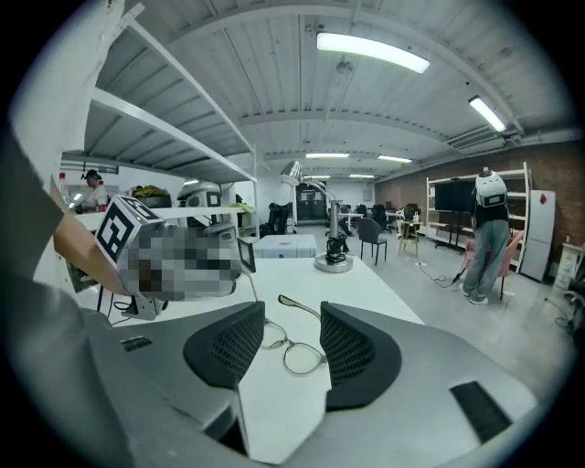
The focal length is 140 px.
The distance between the camera and pixel column 325, row 120 comes out to 2.07 m.
The distance between the camera and pixel column 325, row 133 comes out to 2.93 m.
The distance between the camera and pixel column 320, row 160 comes out to 4.20 m.
